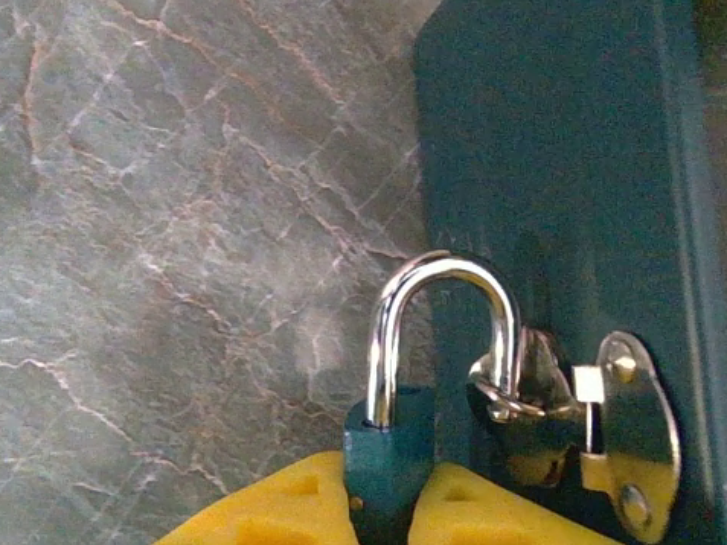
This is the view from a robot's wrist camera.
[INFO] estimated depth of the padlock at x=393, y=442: 8.1 centimeters
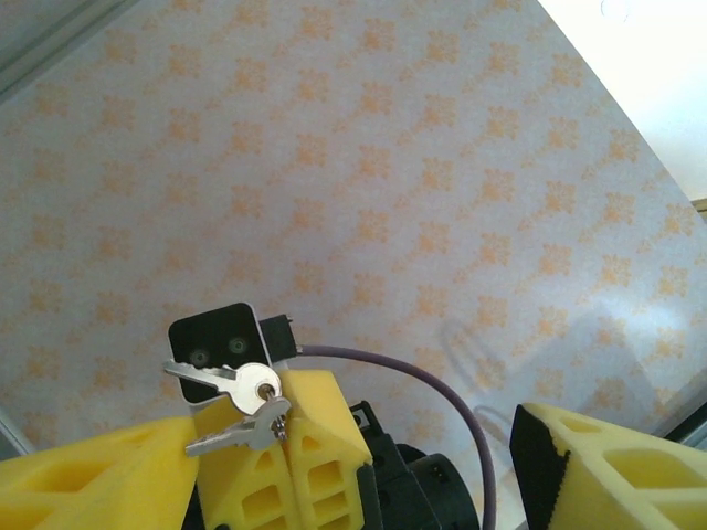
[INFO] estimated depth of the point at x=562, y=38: 67.0 centimeters
